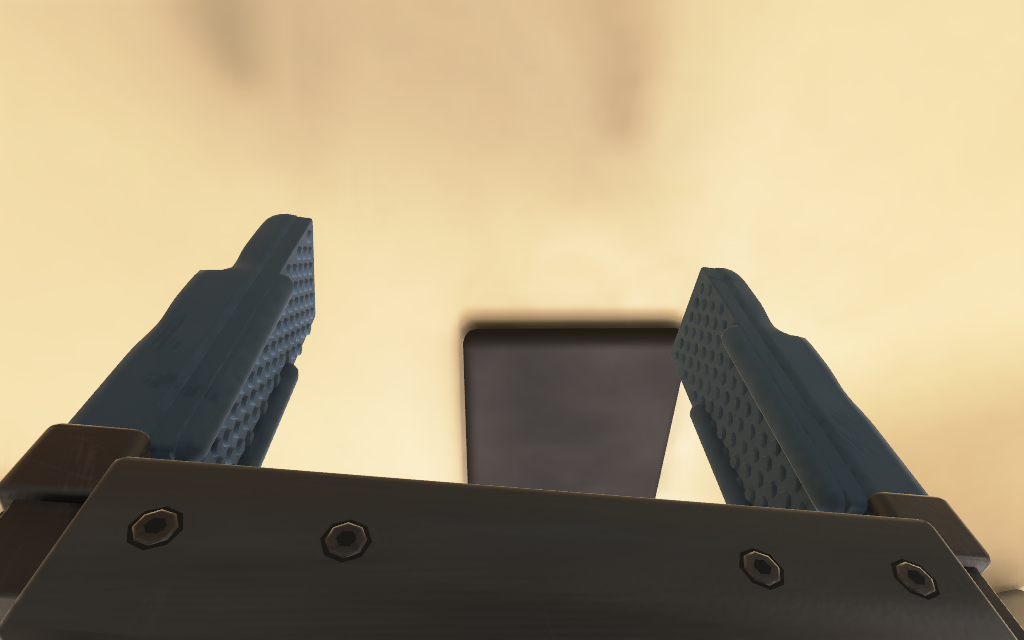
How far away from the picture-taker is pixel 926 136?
181mm

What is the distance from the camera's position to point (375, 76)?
166 mm

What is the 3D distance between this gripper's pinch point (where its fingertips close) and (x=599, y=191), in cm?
5.5

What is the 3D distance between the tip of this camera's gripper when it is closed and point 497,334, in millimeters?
55

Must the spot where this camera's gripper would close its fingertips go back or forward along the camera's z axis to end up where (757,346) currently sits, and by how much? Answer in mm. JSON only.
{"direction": "back", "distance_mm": 32}

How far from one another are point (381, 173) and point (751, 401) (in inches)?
4.83

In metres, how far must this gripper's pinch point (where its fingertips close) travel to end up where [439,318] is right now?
0.062

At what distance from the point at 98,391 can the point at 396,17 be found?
4.72 inches

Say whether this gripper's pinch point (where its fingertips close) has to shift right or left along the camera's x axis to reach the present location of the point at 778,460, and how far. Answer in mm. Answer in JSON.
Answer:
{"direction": "right", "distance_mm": 50}

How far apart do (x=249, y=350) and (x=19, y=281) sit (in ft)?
0.510

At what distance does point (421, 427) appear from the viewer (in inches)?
9.38

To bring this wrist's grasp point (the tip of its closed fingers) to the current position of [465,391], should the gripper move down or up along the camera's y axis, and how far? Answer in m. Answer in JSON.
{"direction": "down", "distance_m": 0.034}

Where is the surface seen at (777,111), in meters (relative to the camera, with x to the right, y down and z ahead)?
(0.078, -0.061, 0.175)

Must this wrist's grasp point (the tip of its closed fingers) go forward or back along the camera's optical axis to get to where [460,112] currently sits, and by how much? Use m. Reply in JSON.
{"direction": "forward", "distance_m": 0.019}

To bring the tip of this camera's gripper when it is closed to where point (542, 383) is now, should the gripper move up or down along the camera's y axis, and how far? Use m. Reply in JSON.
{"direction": "down", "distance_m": 0.030}

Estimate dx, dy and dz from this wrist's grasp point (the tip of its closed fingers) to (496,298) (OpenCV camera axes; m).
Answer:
(-0.004, 0.000, 0.053)

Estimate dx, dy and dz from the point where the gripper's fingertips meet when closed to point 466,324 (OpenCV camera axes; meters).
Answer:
(-0.015, 0.009, 0.059)

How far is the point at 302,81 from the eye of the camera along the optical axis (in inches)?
6.55

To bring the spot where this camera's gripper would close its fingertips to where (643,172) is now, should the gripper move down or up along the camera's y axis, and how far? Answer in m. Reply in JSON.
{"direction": "up", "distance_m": 0.038}

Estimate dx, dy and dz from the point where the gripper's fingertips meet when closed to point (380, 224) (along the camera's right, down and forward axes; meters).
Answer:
(-0.040, -0.023, 0.037)
